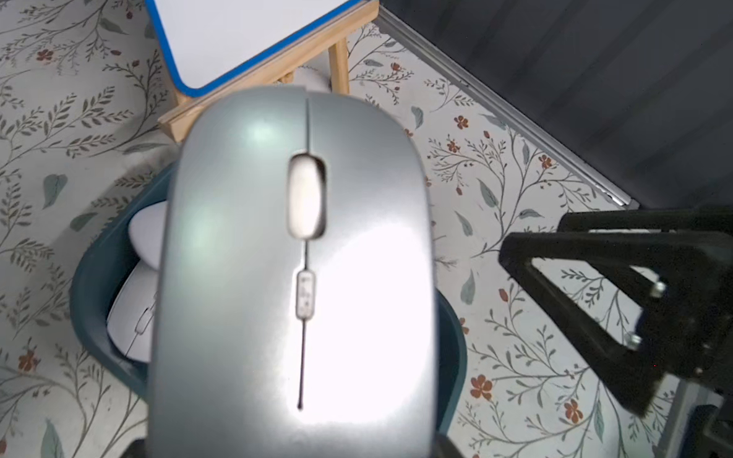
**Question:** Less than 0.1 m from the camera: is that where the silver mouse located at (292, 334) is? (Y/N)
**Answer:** Y

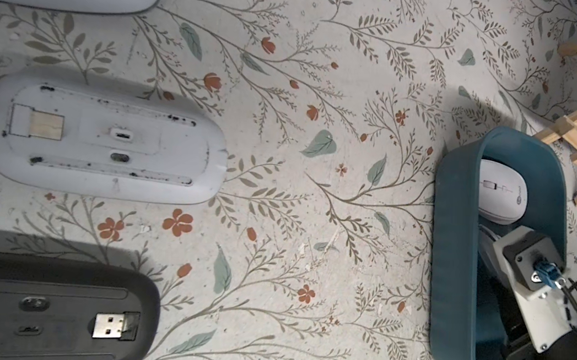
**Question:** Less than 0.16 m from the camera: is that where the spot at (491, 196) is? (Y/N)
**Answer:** N

